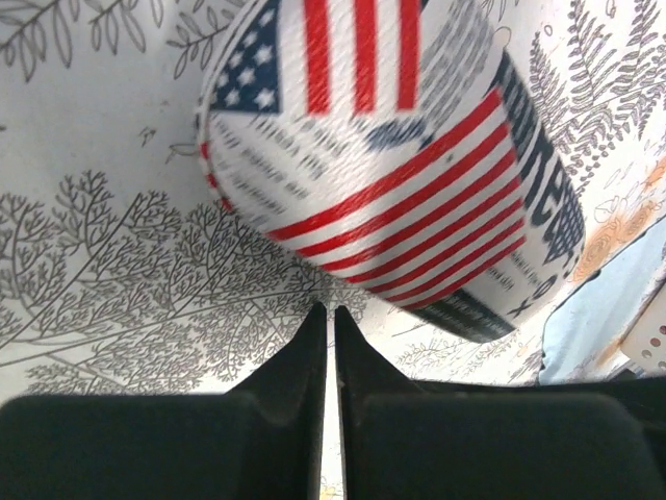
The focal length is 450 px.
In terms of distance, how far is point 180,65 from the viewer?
88 millimetres

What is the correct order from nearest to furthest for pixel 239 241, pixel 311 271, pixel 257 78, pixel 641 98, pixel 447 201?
pixel 257 78, pixel 447 201, pixel 239 241, pixel 311 271, pixel 641 98

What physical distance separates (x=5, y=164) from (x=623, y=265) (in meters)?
0.349

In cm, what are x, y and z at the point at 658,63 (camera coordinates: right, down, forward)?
(14.0, -8.0, 19.0)

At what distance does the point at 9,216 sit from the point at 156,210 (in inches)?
1.07

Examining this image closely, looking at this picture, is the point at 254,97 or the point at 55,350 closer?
the point at 254,97

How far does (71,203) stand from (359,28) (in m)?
0.066

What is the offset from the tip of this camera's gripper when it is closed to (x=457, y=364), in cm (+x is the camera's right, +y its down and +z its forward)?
(6.7, 4.1, 9.0)

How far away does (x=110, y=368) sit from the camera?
117 millimetres

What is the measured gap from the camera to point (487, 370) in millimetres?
270

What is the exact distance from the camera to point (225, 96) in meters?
0.077

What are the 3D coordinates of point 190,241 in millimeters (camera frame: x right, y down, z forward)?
(-35, -2, 110)

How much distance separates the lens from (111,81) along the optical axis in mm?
83

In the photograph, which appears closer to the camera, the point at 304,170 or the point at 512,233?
the point at 304,170

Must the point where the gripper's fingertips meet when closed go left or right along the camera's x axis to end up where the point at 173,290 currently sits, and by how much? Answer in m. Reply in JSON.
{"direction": "left", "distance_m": 0.041}

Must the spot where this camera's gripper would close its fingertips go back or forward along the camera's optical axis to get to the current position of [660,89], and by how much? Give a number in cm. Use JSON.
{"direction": "forward", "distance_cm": 5.4}

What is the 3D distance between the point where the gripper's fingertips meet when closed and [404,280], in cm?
4.5

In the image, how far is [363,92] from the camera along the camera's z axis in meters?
0.077

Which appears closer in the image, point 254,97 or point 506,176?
point 254,97

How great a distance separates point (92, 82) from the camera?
0.268ft

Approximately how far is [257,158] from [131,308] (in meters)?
0.056

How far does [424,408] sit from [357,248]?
0.065 metres

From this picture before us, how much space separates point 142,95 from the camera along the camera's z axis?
0.087 metres

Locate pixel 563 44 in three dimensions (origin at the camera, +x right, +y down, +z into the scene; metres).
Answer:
(0.078, -0.069, 0.149)

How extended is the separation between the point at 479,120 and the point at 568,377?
380 millimetres

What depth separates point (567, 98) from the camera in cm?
16.6

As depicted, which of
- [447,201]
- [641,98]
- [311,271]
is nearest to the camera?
[447,201]
